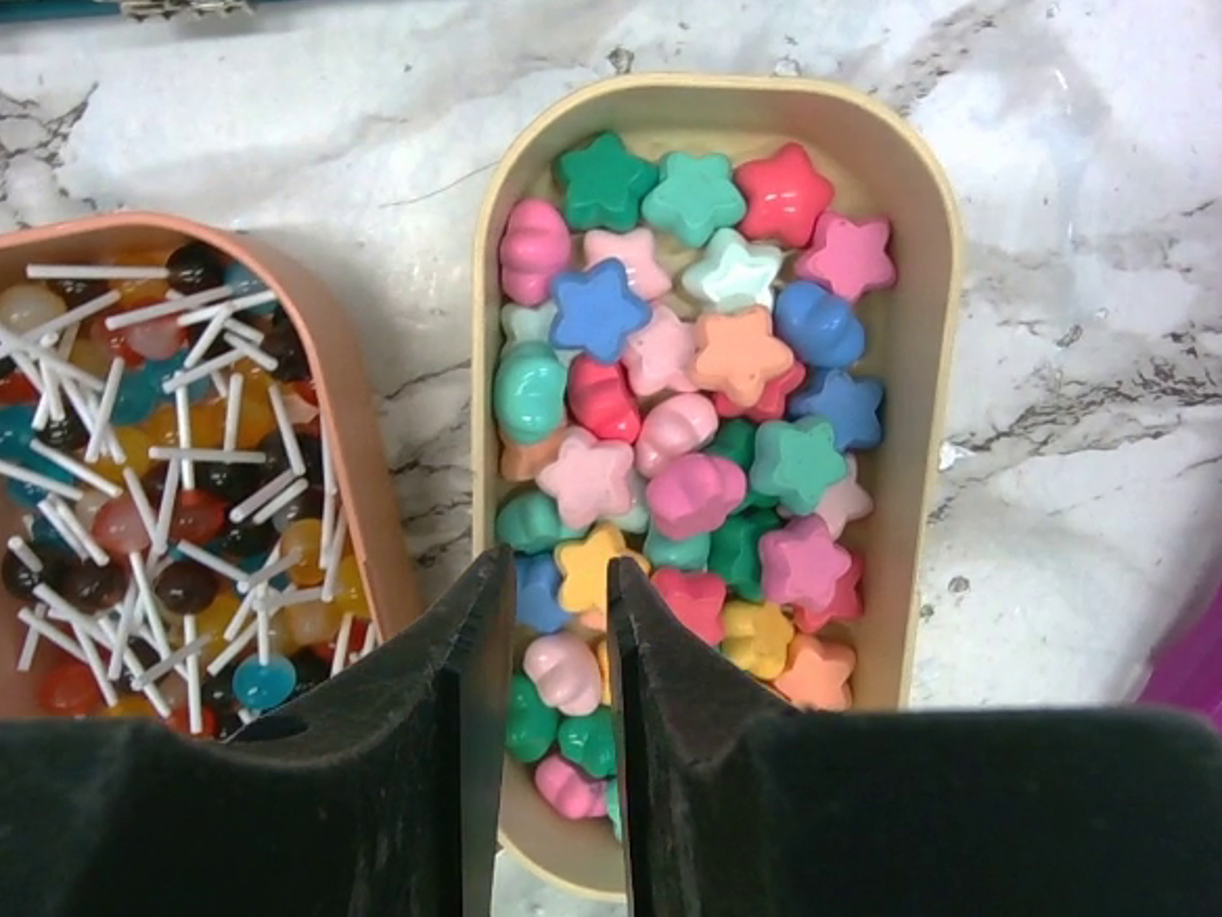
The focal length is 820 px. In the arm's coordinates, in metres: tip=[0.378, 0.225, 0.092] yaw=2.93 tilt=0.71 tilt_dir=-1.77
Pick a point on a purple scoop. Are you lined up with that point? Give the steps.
Purple scoop: pixel (1204, 668)
Going straight down, the gripper lands at: (568, 523)
Error right in the image ~ 0.166 m
Error up in the image ~ -0.045 m
Image right, in the arm's axes = (cos(yaw), sin(yaw)) = (cos(2.93), sin(2.93)) = (-0.978, 0.210)
Image up, in the arm's axes = (-sin(yaw), cos(yaw)) = (-0.210, -0.978)
Move = error right * image right + error up * image up = 0.166 * (-0.978, 0.210) + (-0.045) * (-0.210, -0.978) = (-0.153, 0.079) m
New position = tip + move = (0.378, 0.225) + (-0.153, 0.079) = (0.225, 0.304) m
Length of the move = sqrt((-0.153)**2 + 0.079**2) = 0.172 m
Lined up (within 0.02 m)? 0.172 >= 0.02, so no
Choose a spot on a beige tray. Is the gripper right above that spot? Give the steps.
Beige tray: pixel (884, 170)
Going straight down, the gripper lands at: (568, 523)
Error right in the image ~ 0.071 m
Error up in the image ~ 0.079 m
Image right, in the arm's axes = (cos(yaw), sin(yaw)) = (cos(2.93), sin(2.93)) = (-0.978, 0.210)
Image up, in the arm's axes = (-sin(yaw), cos(yaw)) = (-0.210, -0.978)
Move = error right * image right + error up * image up = 0.071 * (-0.978, 0.210) + 0.079 * (-0.210, -0.978) = (-0.086, -0.062) m
New position = tip + move = (0.378, 0.225) + (-0.086, -0.062) = (0.292, 0.163) m
Length of the move = sqrt((-0.086)**2 + (-0.062)**2) = 0.106 m
Lined up (within 0.02 m)? 0.106 >= 0.02, so no
